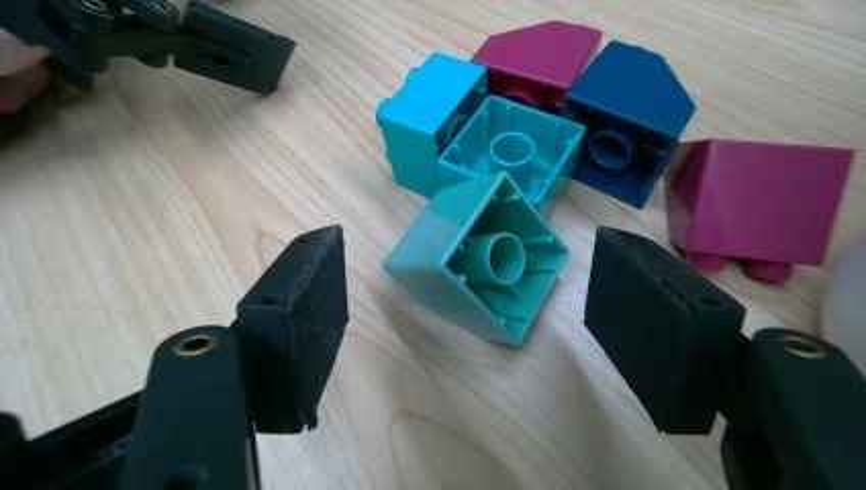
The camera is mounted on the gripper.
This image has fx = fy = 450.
The actual distance between the cyan brick at pixel (x=429, y=113) and the teal sloped brick at pixel (x=476, y=254) is close to 4.4 centimeters.
To grasp the dark blue brick at pixel (x=626, y=113), the gripper must open about 3.1 centimeters.
